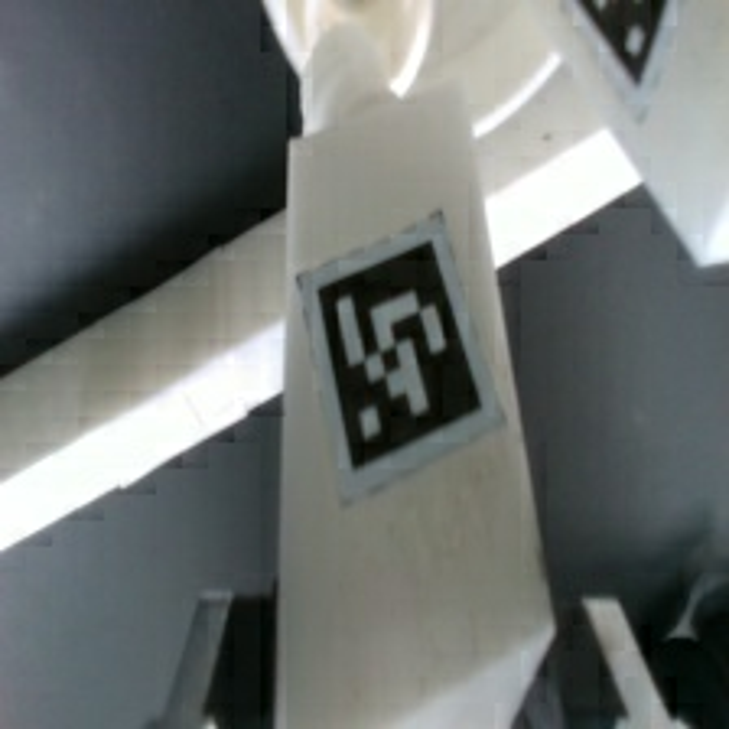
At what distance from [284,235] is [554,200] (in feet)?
0.30

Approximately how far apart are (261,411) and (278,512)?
0.05m

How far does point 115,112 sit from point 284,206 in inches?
2.21

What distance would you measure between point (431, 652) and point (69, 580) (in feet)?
0.86

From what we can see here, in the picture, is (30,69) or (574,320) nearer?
(30,69)

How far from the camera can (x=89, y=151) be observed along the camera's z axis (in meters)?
0.16

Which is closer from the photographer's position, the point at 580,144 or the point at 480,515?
the point at 480,515

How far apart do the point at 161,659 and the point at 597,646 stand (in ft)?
1.00

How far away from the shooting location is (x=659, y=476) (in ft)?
1.14

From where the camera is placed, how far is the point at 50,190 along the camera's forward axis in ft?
0.55

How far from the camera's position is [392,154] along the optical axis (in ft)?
0.30

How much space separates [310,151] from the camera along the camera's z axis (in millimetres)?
92

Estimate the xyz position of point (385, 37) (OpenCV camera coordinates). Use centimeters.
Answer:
(0.4, -5.0, 14.2)

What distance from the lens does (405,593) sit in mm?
69

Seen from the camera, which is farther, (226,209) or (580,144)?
(226,209)

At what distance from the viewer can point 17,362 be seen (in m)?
0.20

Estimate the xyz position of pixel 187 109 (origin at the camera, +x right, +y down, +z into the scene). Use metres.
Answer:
(-0.058, -0.045, 0.164)

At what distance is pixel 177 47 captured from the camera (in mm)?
154

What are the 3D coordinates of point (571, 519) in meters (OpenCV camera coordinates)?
(0.136, 0.061, 0.349)

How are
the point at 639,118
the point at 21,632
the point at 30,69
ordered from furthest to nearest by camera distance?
the point at 21,632 > the point at 30,69 > the point at 639,118

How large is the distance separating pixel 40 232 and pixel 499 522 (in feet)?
0.55

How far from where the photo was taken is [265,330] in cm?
17.0

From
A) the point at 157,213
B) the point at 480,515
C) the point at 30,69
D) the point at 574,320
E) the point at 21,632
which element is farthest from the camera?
the point at 21,632
